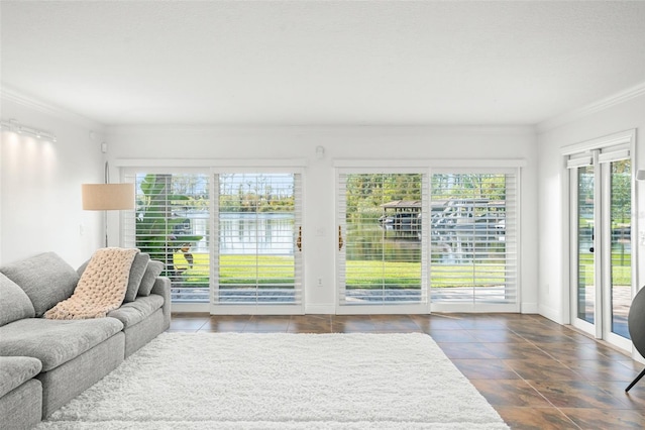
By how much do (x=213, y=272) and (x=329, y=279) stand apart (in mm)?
1519

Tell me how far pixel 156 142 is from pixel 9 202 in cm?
212

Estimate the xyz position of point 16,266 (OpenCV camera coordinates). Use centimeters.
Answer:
(-265, 45, 392)

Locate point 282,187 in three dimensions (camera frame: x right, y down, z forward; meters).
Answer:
(-0.53, -0.36, 5.93)

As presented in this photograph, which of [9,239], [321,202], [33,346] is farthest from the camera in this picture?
[321,202]

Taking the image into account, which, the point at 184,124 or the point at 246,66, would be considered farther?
the point at 184,124

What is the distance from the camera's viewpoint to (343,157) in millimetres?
5898

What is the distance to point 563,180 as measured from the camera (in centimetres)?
533

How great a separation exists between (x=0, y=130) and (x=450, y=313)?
5325 mm

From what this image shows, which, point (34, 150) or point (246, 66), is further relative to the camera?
point (34, 150)

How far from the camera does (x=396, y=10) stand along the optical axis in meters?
2.51

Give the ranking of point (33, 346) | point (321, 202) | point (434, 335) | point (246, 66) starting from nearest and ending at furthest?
point (33, 346)
point (246, 66)
point (434, 335)
point (321, 202)

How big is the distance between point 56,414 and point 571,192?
5.43 m

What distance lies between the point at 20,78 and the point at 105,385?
2578mm

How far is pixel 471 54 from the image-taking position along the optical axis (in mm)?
3196

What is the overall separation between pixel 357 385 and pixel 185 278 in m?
3.34

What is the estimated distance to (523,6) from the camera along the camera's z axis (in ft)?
8.10

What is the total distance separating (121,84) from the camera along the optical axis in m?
3.95

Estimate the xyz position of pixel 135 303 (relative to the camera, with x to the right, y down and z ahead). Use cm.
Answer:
(-178, 84, 431)

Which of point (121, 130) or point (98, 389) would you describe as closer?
point (98, 389)

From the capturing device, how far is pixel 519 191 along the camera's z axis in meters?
5.96

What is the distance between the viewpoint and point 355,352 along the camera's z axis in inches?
166

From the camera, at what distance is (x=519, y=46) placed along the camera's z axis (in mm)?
3061
